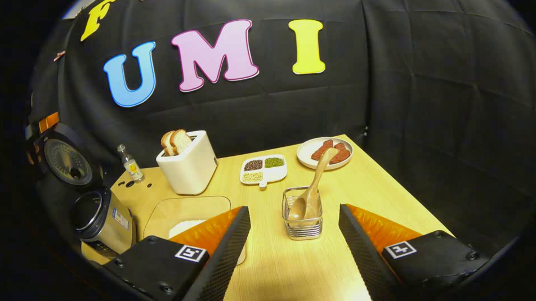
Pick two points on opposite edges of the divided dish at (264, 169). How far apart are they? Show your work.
Actual span ≈ 16.0 cm
Opposite edges: (239, 175), (287, 168)
Apparent span = √((287 − 239)² + (175 − 168)²) = 49 px
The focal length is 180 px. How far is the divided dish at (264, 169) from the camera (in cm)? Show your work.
Distance from the camera = focal length × actual span / apparent span = 180 × 16.0 / 49 = 58.8 cm
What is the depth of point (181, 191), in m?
0.47
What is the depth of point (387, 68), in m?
0.78
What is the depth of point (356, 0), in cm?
71.4
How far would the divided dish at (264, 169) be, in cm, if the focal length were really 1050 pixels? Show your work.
Distance from the camera = focal length × actual span / apparent span = 1050 × 16.0 / 49 = 342.9 cm
